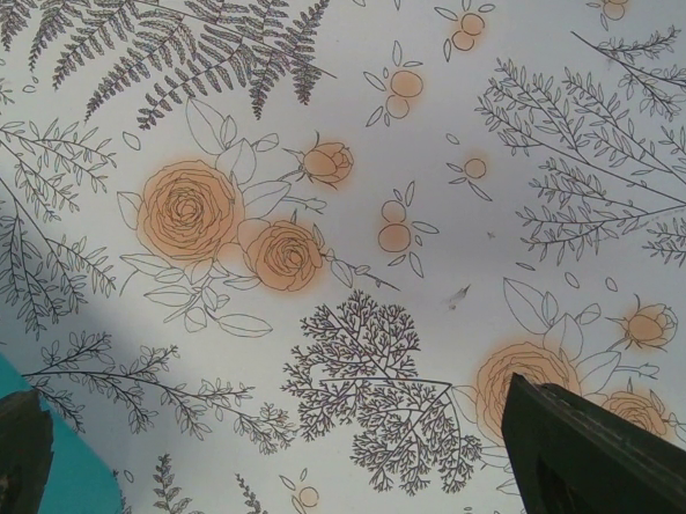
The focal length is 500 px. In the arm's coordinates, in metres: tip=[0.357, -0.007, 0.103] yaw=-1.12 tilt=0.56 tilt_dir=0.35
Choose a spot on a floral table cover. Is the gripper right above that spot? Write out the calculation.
Floral table cover: pixel (294, 192)
Spot straight below the gripper: (276, 358)
Gap right in the image ≈ 0.007 m
Gap up in the image ≈ 0.063 m
Image right, in the arm's axes = (cos(yaw), sin(yaw)) = (cos(-1.12), sin(-1.12)) = (0.436, -0.900)
Image up, in the arm's axes = (-sin(yaw), cos(yaw)) = (0.900, 0.436)
Move = gap right × image right + gap up × image up = 0.007 × (0.436, -0.900) + 0.063 × (0.900, 0.436) = (0.060, 0.021) m
New position = tip + move = (0.357, -0.007) + (0.060, 0.021) = (0.417, 0.014) m
Distance to move = √(0.060² + 0.021²) = 0.064 m
Lined up (within 0.02 m)? 0.064 ≥ 0.02, so no
